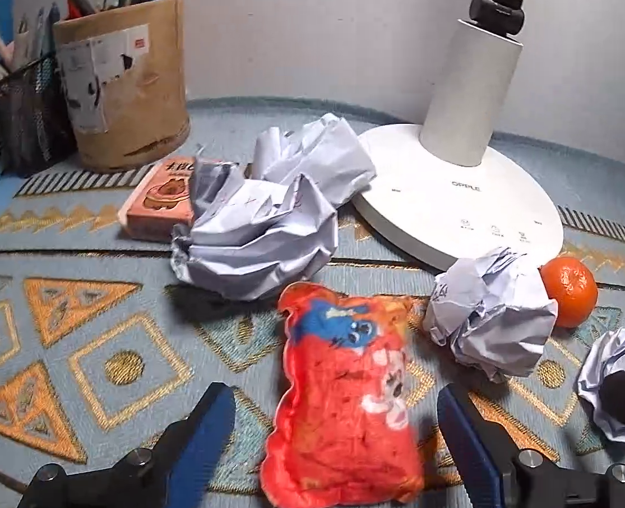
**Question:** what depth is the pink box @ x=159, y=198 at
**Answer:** 16.8 cm

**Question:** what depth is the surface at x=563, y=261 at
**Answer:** 14.6 cm

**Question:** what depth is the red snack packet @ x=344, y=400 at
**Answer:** 10.1 cm

